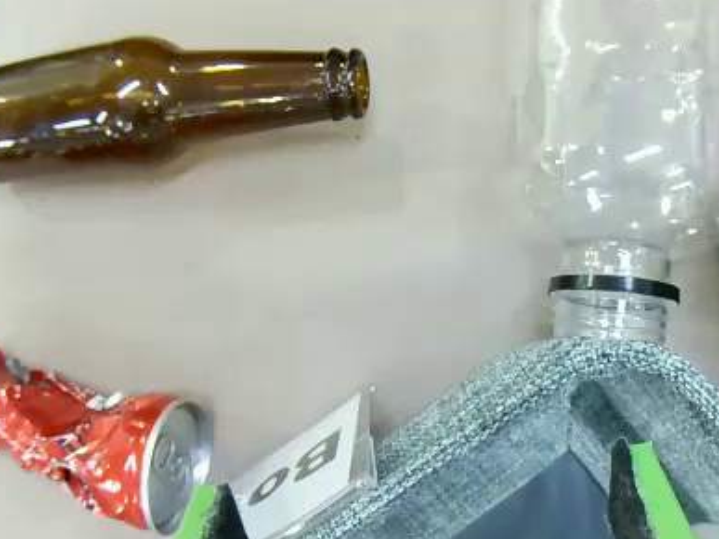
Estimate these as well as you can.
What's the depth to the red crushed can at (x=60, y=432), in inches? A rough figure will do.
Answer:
9 in.
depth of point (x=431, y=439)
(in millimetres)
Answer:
176 mm.
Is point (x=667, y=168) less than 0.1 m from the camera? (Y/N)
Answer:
N.
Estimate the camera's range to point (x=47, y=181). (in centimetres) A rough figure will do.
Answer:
29 cm.
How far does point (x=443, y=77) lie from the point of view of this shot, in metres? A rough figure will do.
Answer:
0.26 m.
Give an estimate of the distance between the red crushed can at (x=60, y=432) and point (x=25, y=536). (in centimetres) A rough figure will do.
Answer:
9 cm.
